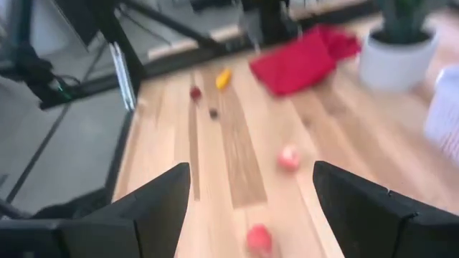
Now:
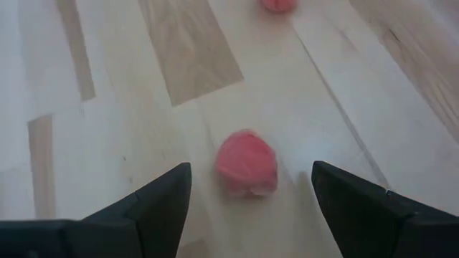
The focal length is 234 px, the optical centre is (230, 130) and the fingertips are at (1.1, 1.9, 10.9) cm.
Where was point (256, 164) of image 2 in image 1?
[262, 239]
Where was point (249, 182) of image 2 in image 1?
[259, 247]
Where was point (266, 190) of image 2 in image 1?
[267, 253]
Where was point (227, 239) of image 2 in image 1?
out of view
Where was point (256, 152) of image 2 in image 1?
[263, 234]
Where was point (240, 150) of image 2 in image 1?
[257, 232]
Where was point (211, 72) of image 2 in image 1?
[253, 194]
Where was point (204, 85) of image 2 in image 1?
[249, 200]
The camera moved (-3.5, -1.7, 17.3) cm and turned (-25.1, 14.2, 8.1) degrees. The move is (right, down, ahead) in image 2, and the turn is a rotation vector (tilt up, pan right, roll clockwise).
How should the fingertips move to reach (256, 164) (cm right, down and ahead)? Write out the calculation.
In image 1: (262, 239)
Lens distortion: small
Corrected for the turn = (262, 239) rotated by (25.1, -14.2, -8.1) degrees = (209, 128)
Shift in x = 209 − 256 = -47 px
Pixels from centre = 209 − 230 = -21 px
Depth = (focal length × move right − pixels from centre × move ahead) ÷ shift = (234 × (-3.5) − (-21) × 17.3) ÷ (-47) = (-819 − (-363.3)) ÷ (-47) = -455.7 ÷ (-47) = 9.7 cm
Right of the camera = (x − centre x) × depth ÷ focal length = (256 − 230) × 9.7 ÷ 234 = 1.1 cm
Down from the camera = (y − centre y) × depth ÷ focal length = (164 − 130) × 9.7 ÷ 234 = 1.4 cm
From the fingertips = (right, down, depth) − fingertips = (1.1, 1.4, 9.7) − (1.1, 1.9, 10.9) = (0.0, -0.5, -1.2) cm
Would closing now pinch that exact spot? yes
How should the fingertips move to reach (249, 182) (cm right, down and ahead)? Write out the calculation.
In image 1: (259, 247)
Lens distortion: small
Corrected for the turn = (259, 247) rotated by (25.1, -14.2, -8.1) degrees = (208, 135)
Shift in y = 135 − 182 = -47 px
Pixels from centre = 135 − 130 = 5 px
Depth = (focal length × move down − pixels from centre × move ahead) ÷ shift = (234 × (-1.7) − 5 × 17.3) ÷ (-47) = (-397.8 − 86.5) ÷ (-47) = -484.3 ÷ (-47) = 10.3 cm
Right of the camera = (x − centre x) × depth ÷ focal length = (249 − 230) × 10.3 ÷ 234 = 0.8 cm
Down from the camera = (y − centre y) × depth ÷ focal length = (182 − 130) × 10.3 ÷ 234 = 2.3 cm
From the fingertips = (right, down, depth) − fingertips = (0.8, 2.3, 10.3) − (1.1, 1.9, 10.9) = (-0.3, 0.4, -0.6) cm
Would closing now pinch that exact spot? yes
